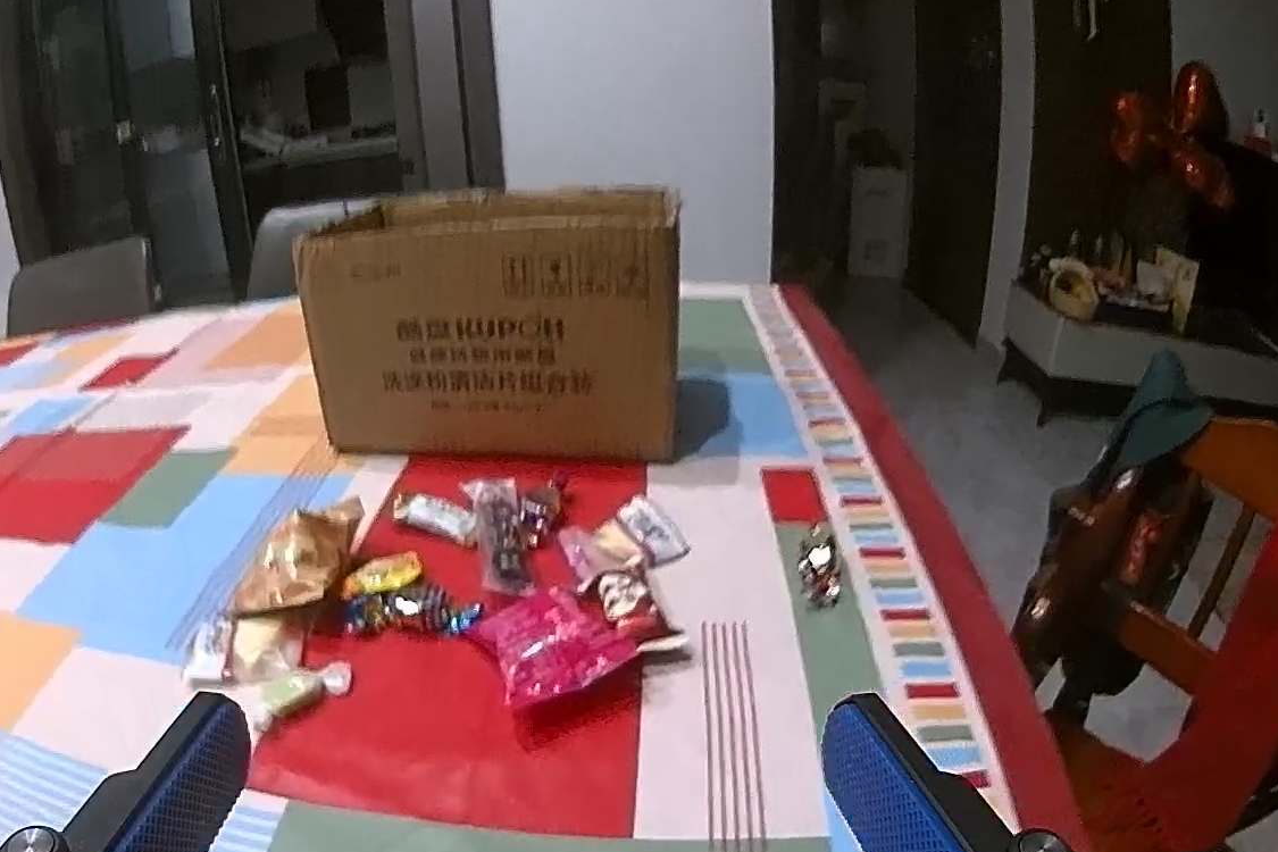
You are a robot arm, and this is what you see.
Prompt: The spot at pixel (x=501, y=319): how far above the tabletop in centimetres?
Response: Approximately 9.5 cm.

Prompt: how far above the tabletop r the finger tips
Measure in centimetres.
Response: Approximately 12.5 cm.

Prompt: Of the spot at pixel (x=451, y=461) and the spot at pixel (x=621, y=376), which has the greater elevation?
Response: The spot at pixel (x=621, y=376).

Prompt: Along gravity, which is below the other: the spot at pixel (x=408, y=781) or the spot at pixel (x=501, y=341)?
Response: The spot at pixel (x=408, y=781).

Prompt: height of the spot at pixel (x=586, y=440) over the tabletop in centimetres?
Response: Approximately 1.7 cm.

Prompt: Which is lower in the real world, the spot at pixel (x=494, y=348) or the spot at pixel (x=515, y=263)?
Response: The spot at pixel (x=494, y=348).

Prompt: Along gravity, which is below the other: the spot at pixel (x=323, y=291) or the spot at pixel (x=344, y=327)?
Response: The spot at pixel (x=344, y=327).

